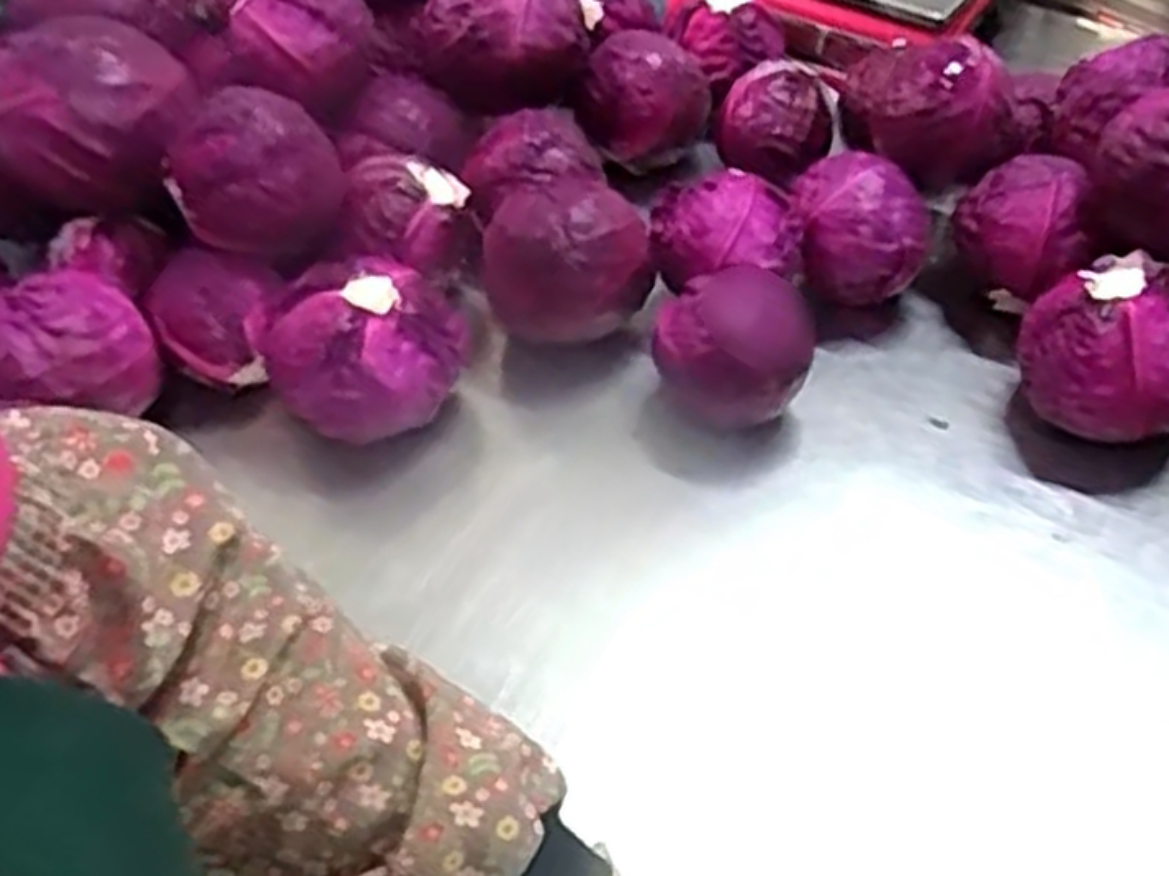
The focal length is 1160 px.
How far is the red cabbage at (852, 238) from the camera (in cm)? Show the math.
Edges: (861, 151), (861, 308)
Actual size ≈ 12.6 cm
Apparent size = 308 - 151 = 157 px
Depth = focal length × actual size / apparent size = 1160 × 12.6 / 157 = 93.1 cm
